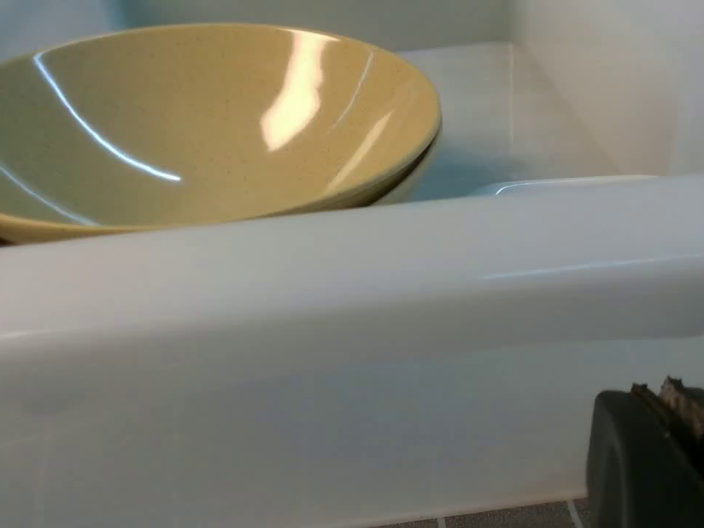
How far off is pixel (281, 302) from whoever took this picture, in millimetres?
Around 121 mm

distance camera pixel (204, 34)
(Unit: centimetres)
Around 38.2 cm

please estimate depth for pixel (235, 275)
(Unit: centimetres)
Around 12.5 cm

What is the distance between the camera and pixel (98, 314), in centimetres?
Around 12.0 cm

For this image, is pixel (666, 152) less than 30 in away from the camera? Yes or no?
Yes

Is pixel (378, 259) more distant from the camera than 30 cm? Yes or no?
No

